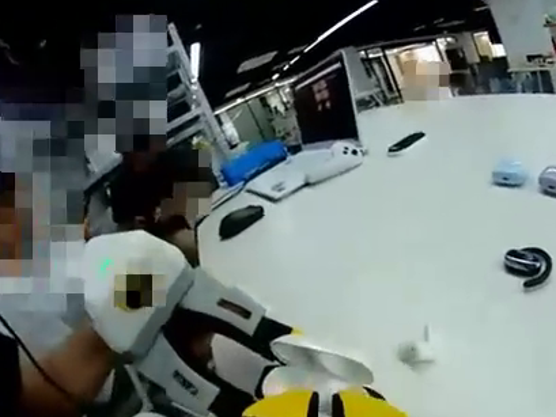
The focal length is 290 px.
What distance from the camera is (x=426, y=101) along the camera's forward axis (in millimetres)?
1153

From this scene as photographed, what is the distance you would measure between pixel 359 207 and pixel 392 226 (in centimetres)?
9.2

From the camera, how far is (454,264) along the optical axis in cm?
20.8

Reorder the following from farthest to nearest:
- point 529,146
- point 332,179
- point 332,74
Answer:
point 332,74, point 332,179, point 529,146

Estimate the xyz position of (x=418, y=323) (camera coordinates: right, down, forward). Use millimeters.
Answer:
(99, 81, 175)

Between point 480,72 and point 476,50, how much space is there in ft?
1.69

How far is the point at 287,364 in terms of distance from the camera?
0.14 meters

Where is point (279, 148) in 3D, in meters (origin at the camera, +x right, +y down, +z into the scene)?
(0.000, -0.243, 1.150)

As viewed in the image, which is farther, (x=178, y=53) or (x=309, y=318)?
(x=178, y=53)

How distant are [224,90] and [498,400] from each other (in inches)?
245.51

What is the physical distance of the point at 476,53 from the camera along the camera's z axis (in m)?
3.74

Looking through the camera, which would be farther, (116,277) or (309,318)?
(309,318)

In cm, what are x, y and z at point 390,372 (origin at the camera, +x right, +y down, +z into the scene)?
(7.0, 10.4, 15.1)

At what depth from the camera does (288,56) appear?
17.561ft

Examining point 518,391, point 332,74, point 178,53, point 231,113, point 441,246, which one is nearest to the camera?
point 518,391

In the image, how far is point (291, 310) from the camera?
0.862ft

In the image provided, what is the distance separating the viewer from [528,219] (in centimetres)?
20.2

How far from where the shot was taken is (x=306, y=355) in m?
0.13

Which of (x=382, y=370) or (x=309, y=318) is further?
(x=309, y=318)

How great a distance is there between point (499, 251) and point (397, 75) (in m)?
5.67

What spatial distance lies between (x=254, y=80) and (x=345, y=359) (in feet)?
20.29

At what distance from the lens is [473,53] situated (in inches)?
148.76

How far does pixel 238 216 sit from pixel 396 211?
30.9 centimetres
